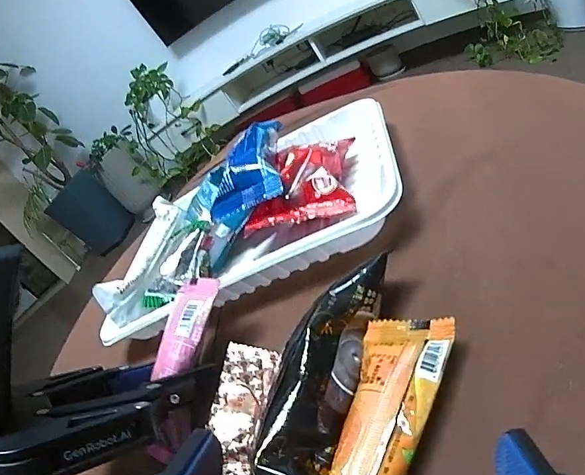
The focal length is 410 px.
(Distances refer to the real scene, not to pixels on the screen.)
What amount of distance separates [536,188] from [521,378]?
0.119 metres

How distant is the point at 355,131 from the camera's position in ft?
1.166

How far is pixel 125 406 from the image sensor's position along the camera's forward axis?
17.1cm

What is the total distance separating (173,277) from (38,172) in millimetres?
2620

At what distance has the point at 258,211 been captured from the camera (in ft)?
0.929

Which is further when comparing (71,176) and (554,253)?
(71,176)

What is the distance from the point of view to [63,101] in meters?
2.170

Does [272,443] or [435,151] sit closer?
[272,443]

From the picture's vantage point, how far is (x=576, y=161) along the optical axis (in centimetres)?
19.6

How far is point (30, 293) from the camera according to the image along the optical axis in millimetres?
2885

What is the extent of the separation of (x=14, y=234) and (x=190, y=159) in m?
1.588

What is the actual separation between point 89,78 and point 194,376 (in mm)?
2480

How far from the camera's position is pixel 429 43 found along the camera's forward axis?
1.877 metres

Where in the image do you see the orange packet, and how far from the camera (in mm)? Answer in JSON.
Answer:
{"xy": [376, 456], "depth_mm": 121}

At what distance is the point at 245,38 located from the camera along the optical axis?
1968 millimetres

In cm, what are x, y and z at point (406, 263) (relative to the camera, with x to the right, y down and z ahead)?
(6.2, 1.3, 21.5)

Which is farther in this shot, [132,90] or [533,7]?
[132,90]

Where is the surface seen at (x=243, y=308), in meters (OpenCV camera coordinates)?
(-0.033, 0.047, 0.270)
